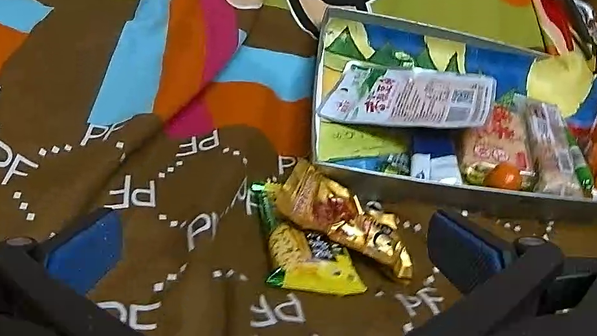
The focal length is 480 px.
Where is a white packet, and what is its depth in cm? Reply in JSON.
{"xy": [408, 96], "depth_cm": 43.7}
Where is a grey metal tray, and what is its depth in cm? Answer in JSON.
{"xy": [497, 198], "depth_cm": 34.2}
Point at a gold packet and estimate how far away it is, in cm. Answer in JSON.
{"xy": [336, 217], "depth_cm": 30.8}
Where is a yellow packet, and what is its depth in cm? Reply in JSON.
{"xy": [313, 261], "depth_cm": 26.7}
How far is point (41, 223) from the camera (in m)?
0.230
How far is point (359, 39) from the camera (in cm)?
54.4
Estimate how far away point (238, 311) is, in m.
0.225
